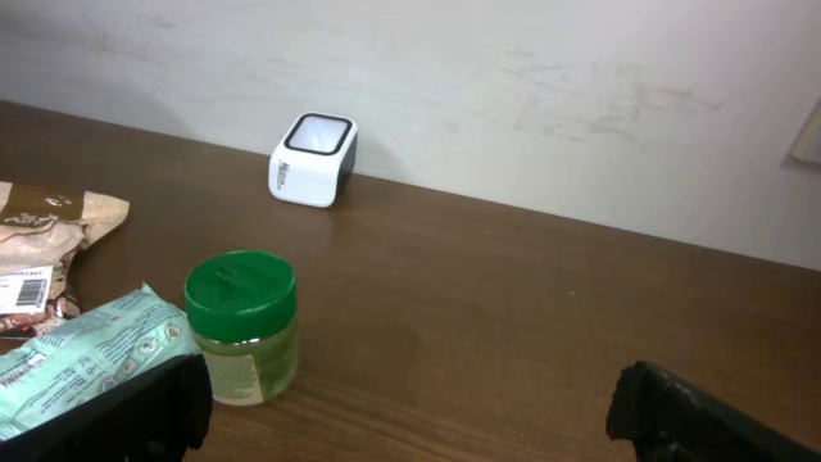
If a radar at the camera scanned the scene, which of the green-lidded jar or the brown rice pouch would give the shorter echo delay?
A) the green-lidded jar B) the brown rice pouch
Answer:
A) the green-lidded jar
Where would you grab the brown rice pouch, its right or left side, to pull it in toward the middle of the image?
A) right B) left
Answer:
A) right
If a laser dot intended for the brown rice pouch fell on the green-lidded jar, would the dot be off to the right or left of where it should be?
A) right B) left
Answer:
A) right
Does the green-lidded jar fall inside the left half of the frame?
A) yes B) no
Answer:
A) yes
